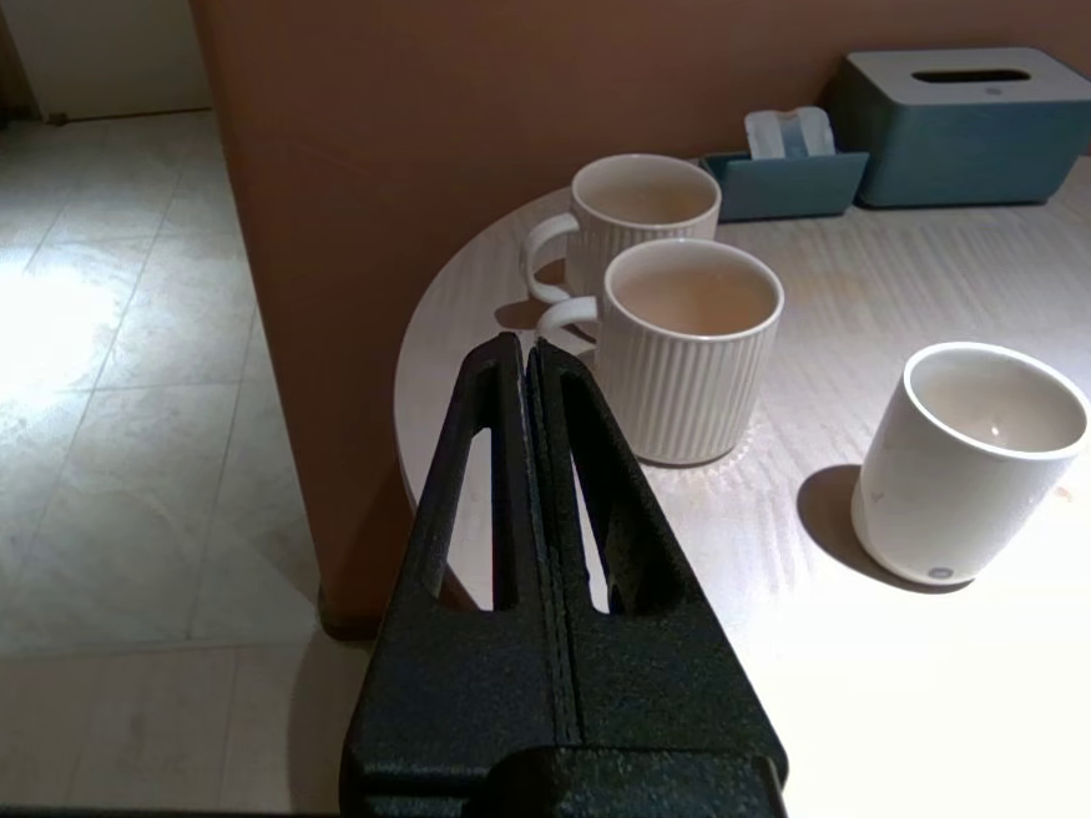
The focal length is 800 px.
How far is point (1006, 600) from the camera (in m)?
0.385
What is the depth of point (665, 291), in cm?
47.1
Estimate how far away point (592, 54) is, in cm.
66.8
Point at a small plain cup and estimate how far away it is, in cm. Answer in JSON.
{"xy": [971, 461], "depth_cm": 33.2}
